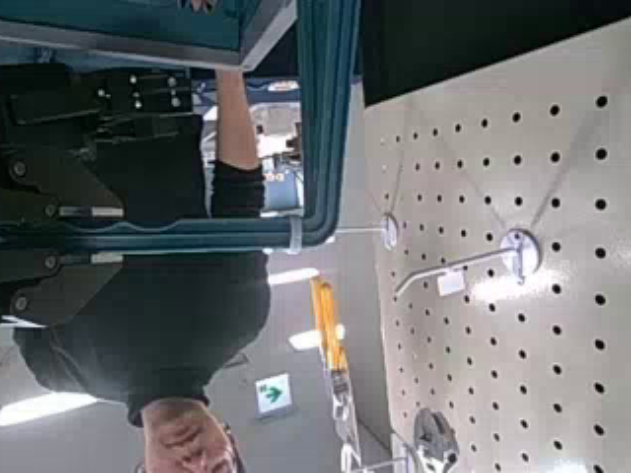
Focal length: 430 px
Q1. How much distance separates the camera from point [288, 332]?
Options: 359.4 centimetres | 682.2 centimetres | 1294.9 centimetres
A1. 359.4 centimetres

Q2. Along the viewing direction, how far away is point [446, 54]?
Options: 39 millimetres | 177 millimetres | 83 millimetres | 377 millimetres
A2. 377 millimetres

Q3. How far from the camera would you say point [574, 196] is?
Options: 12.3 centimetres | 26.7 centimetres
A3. 26.7 centimetres

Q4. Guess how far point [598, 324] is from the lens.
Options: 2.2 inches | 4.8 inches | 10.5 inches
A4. 10.5 inches

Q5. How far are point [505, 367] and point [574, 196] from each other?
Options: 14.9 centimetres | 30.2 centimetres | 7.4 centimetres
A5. 14.9 centimetres

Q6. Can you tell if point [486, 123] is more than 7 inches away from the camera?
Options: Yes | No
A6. Yes

